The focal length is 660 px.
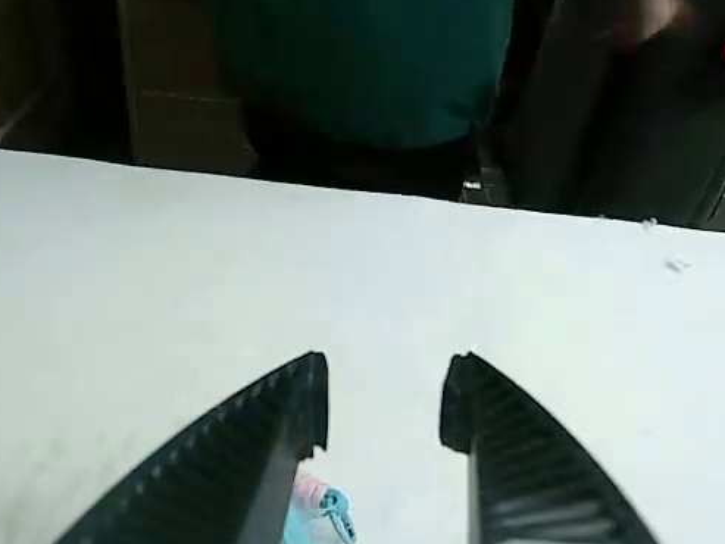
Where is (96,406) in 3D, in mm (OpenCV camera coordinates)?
(-138, 70, 347)

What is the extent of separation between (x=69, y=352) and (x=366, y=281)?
0.19 m

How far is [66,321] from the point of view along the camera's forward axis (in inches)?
15.39

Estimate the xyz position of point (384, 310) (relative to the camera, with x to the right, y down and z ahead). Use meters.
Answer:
(0.014, 0.026, 0.433)

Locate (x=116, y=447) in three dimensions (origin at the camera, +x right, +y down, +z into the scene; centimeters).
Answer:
(-12.1, 8.7, 33.0)

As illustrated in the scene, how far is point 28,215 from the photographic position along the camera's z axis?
0.46 metres

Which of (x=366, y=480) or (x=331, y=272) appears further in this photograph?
(x=331, y=272)

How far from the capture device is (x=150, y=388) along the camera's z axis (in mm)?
360

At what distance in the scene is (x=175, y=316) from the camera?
40.5cm

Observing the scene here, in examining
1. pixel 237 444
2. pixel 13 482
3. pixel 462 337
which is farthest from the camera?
pixel 462 337

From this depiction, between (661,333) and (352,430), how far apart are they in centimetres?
23.3

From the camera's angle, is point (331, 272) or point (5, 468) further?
point (331, 272)

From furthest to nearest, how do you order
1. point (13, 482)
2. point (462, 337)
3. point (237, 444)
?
point (462, 337) → point (13, 482) → point (237, 444)

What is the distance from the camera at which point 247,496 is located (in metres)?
0.09

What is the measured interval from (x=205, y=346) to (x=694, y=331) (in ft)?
1.07

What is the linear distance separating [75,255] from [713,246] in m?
0.49

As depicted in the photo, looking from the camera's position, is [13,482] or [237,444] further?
[13,482]

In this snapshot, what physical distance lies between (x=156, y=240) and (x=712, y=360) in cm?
38.1

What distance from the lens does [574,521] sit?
86 mm

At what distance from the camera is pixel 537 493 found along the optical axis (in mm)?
91

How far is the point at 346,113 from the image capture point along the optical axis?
713mm

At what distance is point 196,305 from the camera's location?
41.6 centimetres

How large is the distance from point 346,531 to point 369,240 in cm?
23.5
